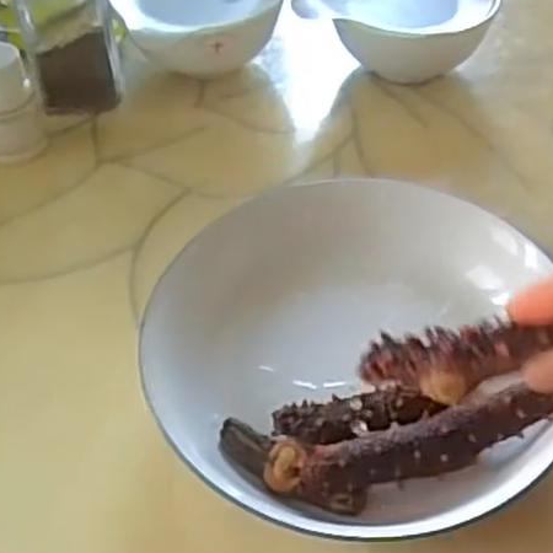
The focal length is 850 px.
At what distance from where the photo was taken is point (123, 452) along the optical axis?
14.36 inches

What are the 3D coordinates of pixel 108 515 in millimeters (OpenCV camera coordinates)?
(-66, 95, 350)

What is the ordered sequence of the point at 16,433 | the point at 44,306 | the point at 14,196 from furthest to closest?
the point at 14,196, the point at 44,306, the point at 16,433

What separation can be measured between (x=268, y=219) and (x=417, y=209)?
70 millimetres

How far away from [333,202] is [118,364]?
0.402 feet

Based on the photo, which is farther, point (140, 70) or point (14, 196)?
point (140, 70)

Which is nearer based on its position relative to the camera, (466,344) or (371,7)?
(466,344)

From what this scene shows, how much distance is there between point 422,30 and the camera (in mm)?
490

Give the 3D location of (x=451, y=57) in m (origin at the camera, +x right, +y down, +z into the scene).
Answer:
(0.108, -0.136, 0.517)

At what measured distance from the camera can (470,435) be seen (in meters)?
0.335

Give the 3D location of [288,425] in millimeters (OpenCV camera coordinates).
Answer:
(5, 59, 344)

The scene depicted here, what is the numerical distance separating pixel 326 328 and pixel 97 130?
8.67 inches

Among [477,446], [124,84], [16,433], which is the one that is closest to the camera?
[477,446]

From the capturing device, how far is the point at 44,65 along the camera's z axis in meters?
0.505

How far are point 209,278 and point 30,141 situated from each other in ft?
0.579

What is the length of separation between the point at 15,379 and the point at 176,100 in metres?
0.219

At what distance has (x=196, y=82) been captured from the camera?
546mm

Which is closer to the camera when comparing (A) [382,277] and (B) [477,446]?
(B) [477,446]

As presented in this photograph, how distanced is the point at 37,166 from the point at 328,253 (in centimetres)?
20.2

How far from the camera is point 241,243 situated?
392 millimetres

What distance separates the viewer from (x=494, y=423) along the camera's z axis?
334mm

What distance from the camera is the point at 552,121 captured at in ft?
1.673

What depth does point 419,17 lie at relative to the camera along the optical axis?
50.0cm
